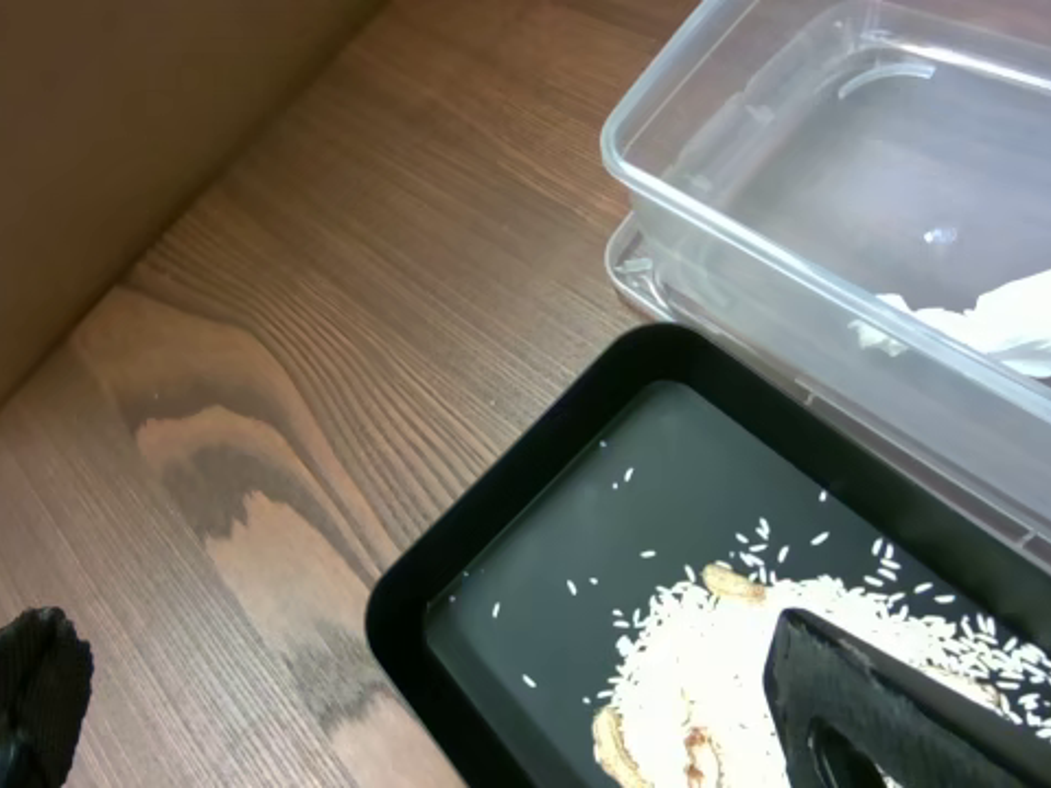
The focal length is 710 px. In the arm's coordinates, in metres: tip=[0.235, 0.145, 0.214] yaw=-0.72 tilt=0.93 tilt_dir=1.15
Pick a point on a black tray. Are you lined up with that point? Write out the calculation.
Black tray: pixel (673, 414)
Going straight down, the gripper lands at: (629, 690)
Offset right in the image ~ 0.032 m
Offset up in the image ~ 0.114 m
Image right, in the arm's axes = (cos(yaw), sin(yaw)) = (cos(-0.72), sin(-0.72)) = (0.752, -0.659)
Image up, in the arm's axes = (-sin(yaw), cos(yaw)) = (0.659, 0.752)
Move = offset right * image right + offset up * image up = 0.032 * (0.752, -0.659) + 0.114 * (0.659, 0.752) = (0.099, 0.065) m
New position = tip + move = (0.235, 0.145) + (0.099, 0.065) = (0.334, 0.210) m
Length of the move = sqrt(0.099**2 + 0.065**2) = 0.118 m
Lined up (within 0.02 m)? 0.118 >= 0.02, so no
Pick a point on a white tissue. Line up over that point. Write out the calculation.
White tissue: pixel (1036, 325)
Going straight down, the gripper lands at: (629, 690)
Offset right in the image ~ 0.158 m
Offset up in the image ~ 0.117 m
Image right, in the arm's axes = (cos(yaw), sin(yaw)) = (cos(-0.72), sin(-0.72)) = (0.752, -0.659)
Image up, in the arm's axes = (-sin(yaw), cos(yaw)) = (0.659, 0.752)
Move = offset right * image right + offset up * image up = 0.158 * (0.752, -0.659) + 0.117 * (0.659, 0.752) = (0.196, -0.016) m
New position = tip + move = (0.235, 0.145) + (0.196, -0.016) = (0.431, 0.129) m
Length of the move = sqrt(0.196**2 + (-0.016)**2) = 0.197 m
Lined up before the move (within 0.02 m)? 0.197 >= 0.02, so no
